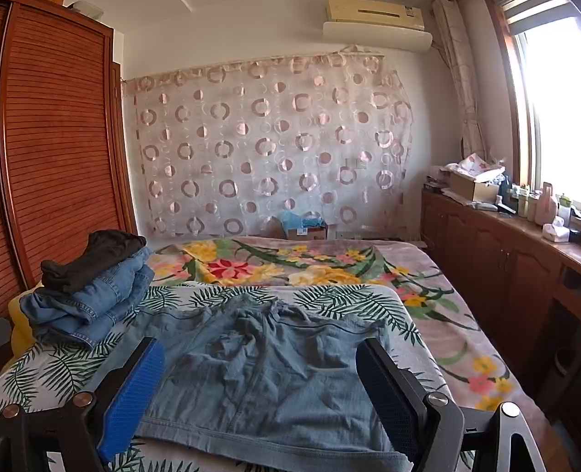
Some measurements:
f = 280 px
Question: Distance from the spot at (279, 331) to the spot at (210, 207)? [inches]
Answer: 78.0

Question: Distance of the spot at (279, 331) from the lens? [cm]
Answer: 39.9

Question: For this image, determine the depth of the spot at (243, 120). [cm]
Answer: 205.3

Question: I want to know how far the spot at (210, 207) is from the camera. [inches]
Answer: 88.1

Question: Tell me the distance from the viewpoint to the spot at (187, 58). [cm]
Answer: 191.1

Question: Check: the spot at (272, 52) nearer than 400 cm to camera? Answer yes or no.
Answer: Yes.

